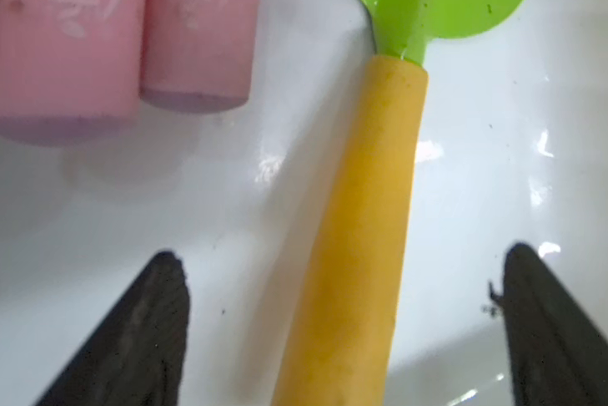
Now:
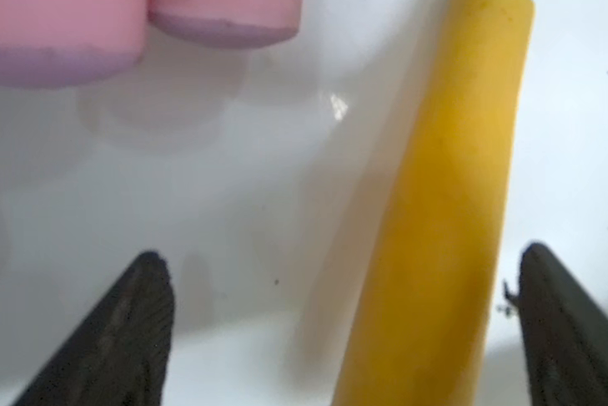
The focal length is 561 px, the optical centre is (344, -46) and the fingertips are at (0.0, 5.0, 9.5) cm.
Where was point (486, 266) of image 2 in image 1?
[395, 283]
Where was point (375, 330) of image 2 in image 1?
[306, 336]
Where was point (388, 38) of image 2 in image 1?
[316, 101]
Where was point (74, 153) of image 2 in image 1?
[55, 205]
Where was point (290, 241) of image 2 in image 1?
[235, 275]
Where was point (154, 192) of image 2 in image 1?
[122, 235]
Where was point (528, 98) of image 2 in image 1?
[424, 147]
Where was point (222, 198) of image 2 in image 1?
[180, 238]
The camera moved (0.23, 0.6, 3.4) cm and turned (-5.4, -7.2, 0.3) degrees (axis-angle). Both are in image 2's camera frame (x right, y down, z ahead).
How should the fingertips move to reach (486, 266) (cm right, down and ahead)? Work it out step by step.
Same point in image 1: (395, 283)
Lens distortion: small, but non-square pixels can throw off triangulation
Estimated depth ≈ 10.5 cm
Right of the camera ≈ 2.7 cm
Down from the camera ≈ 5.5 cm
Offset = (right, down, depth) − fingertips = (2.7, 5.5, 10.5) − (0.0, 5.0, 9.5) = (2.7, 0.5, 1.0) cm
Between the fingers? maybe
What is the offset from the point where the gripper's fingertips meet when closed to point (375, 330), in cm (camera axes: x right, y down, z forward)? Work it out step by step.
Same point in image 1: (306, 336)
Lens distortion: small, but non-square pixels can throw off triangulation
Estimated depth ≈ 10.2 cm
Right of the camera ≈ 0.6 cm
Down from the camera ≈ 6.4 cm
Offset = (right, down, depth) − fingertips = (0.6, 6.4, 10.2) − (0.0, 5.0, 9.5) = (0.6, 1.4, 0.7) cm
Between the fingers? maybe
